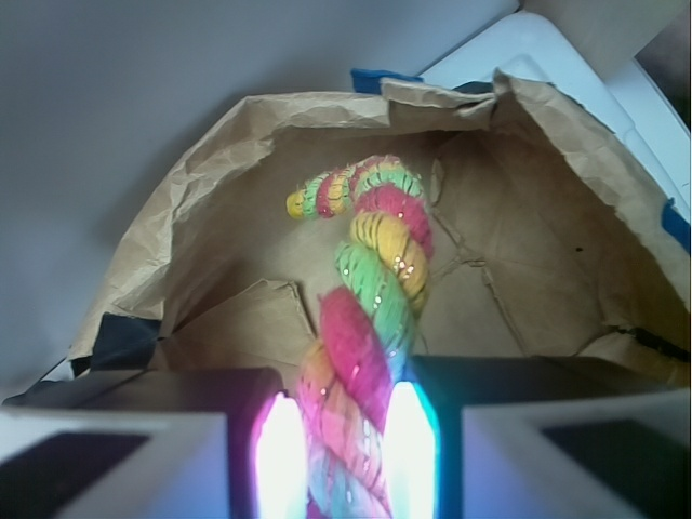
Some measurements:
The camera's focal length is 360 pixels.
The spot at (488, 186) closer than 35 centimeters to the lens? Answer yes or no. -> yes
Where in the image can you see the bag? -> (216, 173)
What is the distance between the camera and the spot at (516, 169)? -> 21.3 centimeters
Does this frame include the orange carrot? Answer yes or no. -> no
